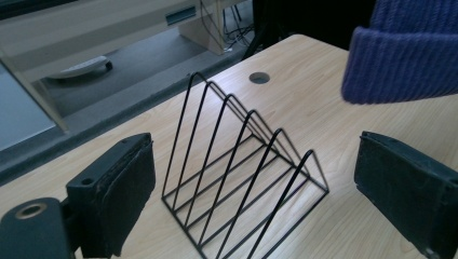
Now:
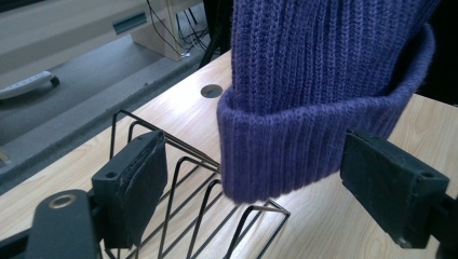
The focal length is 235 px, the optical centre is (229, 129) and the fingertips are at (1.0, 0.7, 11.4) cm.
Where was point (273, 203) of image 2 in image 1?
[314, 181]
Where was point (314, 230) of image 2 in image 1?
[353, 209]
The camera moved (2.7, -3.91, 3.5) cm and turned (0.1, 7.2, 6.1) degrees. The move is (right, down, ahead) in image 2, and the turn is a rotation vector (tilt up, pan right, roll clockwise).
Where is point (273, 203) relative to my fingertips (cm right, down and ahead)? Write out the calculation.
Same point in image 1: (314, 181)
Lens distortion: small
With the camera's turn undone = (314, 181) rotated by (-0.1, -7.2, -6.1) degrees = (287, 172)
Parallax in y = 172 - 203 = -31 px
Pixels from centre = 172 - 129 = 43 px
Depth = (focal length · move down - pixels from centre · move ahead) / parallax = (235 · (-3.91) - 43 · 3.5) / (-31) = (-918.85 - 150.5) / (-31) = -1069.35 / (-31) = 34.5 cm
Right of the camera = (x - centre x) · depth / focal length = (273 - 229) · 34.5 / 235 = 6.5 cm
Down from the camera = (y - centre y) · depth / focal length = (203 - 129) · 34.5 / 235 = 10.9 cm
Offset = (right, down, depth) - fingertips = (6.5, 10.9, 34.5) - (1.0, 0.7, 11.4) = (5.5, 10.2, 23.1) cm
Between the fingers? no
